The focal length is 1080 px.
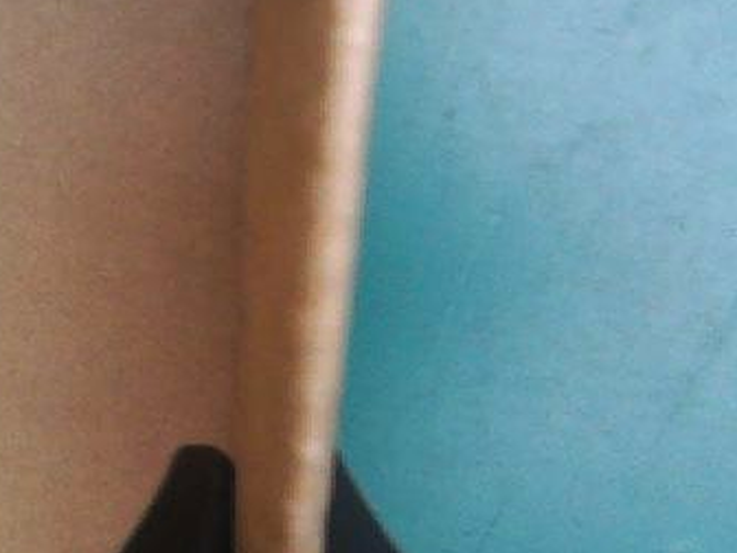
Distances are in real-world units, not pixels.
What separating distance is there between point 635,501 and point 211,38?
0.105 m

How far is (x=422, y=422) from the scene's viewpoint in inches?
7.37

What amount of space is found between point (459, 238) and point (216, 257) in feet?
0.132

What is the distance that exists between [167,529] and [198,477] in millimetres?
11

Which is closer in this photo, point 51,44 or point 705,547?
point 51,44

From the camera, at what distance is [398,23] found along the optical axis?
171 millimetres

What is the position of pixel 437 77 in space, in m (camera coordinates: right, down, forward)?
(0.011, -0.031, 0.173)

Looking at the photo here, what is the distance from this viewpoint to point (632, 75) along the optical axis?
175mm

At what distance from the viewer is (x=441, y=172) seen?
6.96 inches

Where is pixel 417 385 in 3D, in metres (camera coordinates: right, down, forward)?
(0.008, 0.018, 0.186)

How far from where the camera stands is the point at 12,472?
0.576ft

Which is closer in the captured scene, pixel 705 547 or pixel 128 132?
pixel 128 132

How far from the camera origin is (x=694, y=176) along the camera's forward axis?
0.179 m

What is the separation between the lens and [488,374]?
18.6cm

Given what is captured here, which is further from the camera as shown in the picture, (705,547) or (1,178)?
(705,547)

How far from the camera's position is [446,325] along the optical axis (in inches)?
7.21

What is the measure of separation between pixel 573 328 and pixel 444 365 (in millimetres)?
22

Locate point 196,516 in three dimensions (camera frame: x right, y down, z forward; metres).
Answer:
(-0.016, 0.022, 0.100)

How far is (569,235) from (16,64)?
0.300 feet

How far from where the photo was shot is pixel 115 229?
0.166 metres

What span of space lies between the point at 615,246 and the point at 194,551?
107 mm
